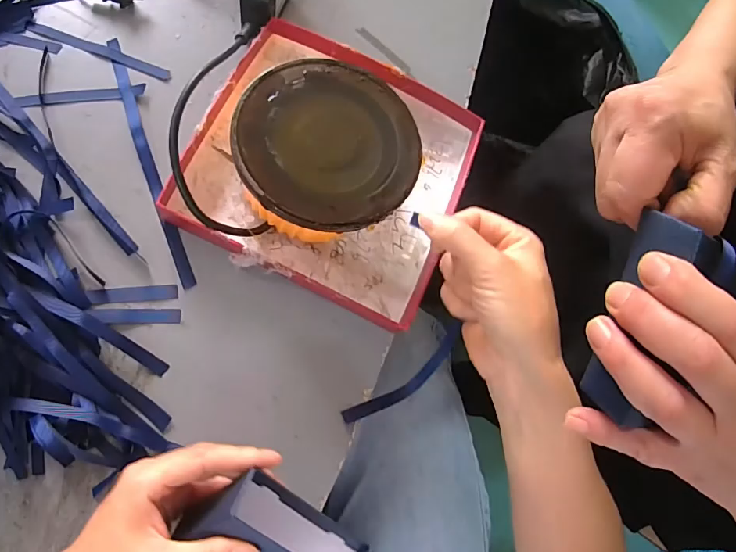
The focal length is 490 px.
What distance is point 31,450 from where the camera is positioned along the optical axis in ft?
0.84

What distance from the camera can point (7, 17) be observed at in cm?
31.4

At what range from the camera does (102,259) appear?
303 millimetres

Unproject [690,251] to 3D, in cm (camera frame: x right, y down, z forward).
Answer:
(13.5, -1.6, 16.8)

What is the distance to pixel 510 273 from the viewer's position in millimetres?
262

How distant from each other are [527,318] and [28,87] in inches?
16.01

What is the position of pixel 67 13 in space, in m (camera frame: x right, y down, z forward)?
(-0.253, -0.259, 0.337)

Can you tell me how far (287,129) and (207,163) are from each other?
90 mm

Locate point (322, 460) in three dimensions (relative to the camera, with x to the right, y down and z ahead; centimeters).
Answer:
(-3.0, 12.9, 32.4)

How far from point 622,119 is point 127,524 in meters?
0.32

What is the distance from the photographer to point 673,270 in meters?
0.17

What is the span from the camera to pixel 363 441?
43.2 centimetres

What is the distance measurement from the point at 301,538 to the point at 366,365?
5.51 inches

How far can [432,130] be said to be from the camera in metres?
0.40

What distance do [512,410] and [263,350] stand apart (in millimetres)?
172

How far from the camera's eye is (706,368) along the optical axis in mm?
152

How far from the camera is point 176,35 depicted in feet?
1.18
